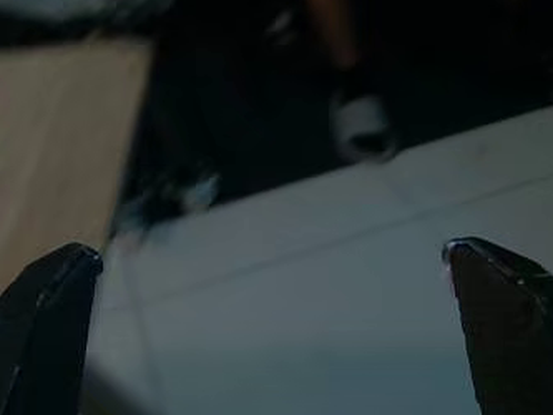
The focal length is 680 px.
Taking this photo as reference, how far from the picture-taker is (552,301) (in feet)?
0.291

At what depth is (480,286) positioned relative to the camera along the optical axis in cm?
10.4

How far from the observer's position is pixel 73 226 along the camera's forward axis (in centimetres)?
32.4

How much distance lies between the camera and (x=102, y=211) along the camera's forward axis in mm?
329

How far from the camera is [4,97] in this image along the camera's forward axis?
16.54 inches

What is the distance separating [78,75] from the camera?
42.8 cm

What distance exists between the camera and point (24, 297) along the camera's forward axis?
0.087 metres

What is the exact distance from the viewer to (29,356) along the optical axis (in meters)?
0.078
